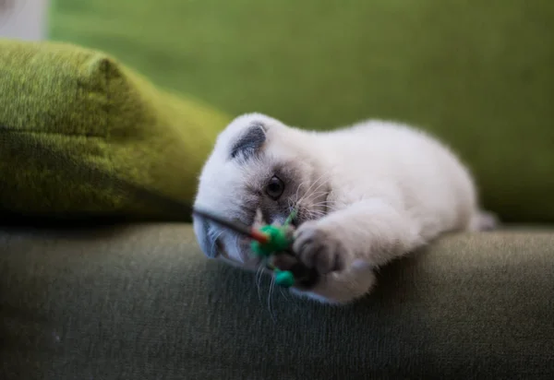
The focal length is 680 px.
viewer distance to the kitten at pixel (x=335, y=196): 0.46 meters
